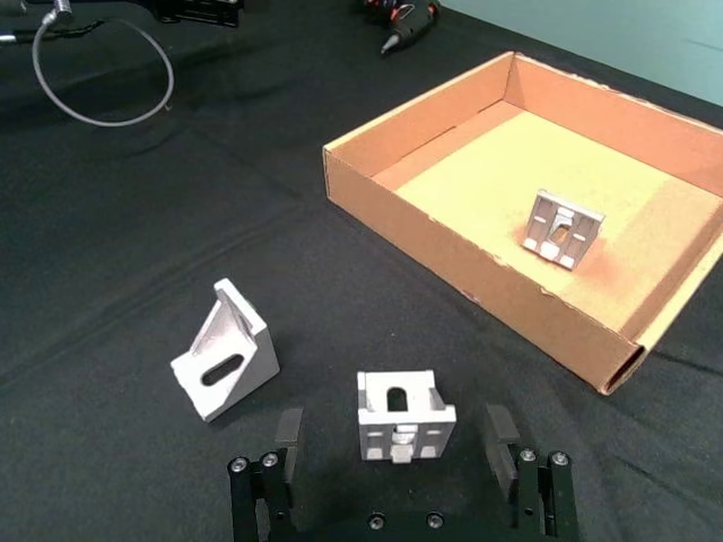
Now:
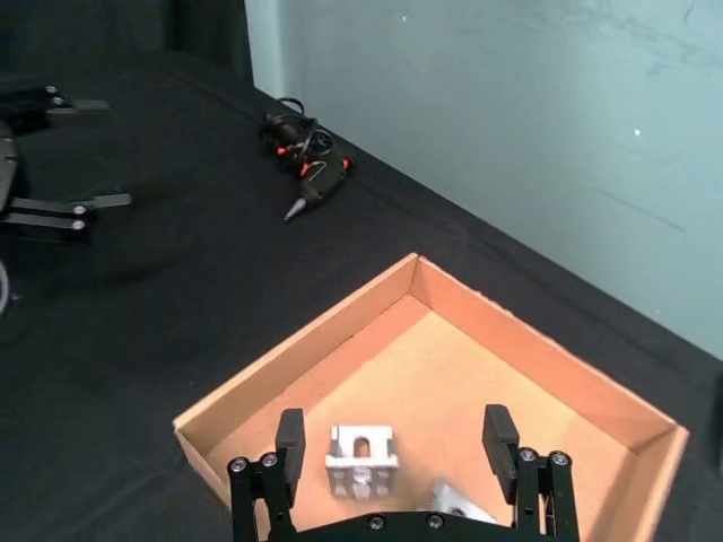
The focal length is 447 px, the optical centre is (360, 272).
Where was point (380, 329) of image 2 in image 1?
[478, 122]
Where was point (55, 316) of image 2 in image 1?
[202, 119]
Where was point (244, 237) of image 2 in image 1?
[346, 68]
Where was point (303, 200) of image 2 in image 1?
[396, 36]
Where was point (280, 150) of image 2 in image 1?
[370, 0]
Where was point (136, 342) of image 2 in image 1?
[270, 133]
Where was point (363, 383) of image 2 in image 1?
[468, 155]
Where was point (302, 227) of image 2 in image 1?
[397, 60]
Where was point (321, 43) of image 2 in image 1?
out of view
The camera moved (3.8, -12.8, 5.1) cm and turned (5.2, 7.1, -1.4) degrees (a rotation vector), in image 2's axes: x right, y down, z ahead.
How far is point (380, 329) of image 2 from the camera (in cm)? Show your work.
Match in image 1: (478, 122)
Lens distortion: small
Corrected for the turn = (478, 122) rotated by (-5.2, -7.1, 1.4) degrees = (421, 171)
Parallax in y = 171 - 329 = -158 px
Pixels from centre = 171 - 272 = -101 px
Depth = (focal length * move down - pixels from centre * move ahead) / parallax = (447 * (-12.8) - (-101) * 5.1) / (-158) = (-5721.6 - (-515.1)) / (-158) = -5206.5 / (-158) = 33.0 cm
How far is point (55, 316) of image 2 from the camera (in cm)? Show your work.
Match in image 1: (202, 119)
Lens distortion: small
Corrected for the turn = (202, 119) rotated by (-5.2, -7.1, 1.4) degrees = (145, 152)
Parallax in y = 152 - 316 = -164 px
Pixels from centre = 152 - 272 = -120 px
Depth = (focal length * move down - pixels from centre * move ahead) / parallax = (447 * (-12.8) - (-120) * 5.1) / (-164) = (-5721.6 - (-612)) / (-164) = -5109.6 / (-164) = 31.2 cm
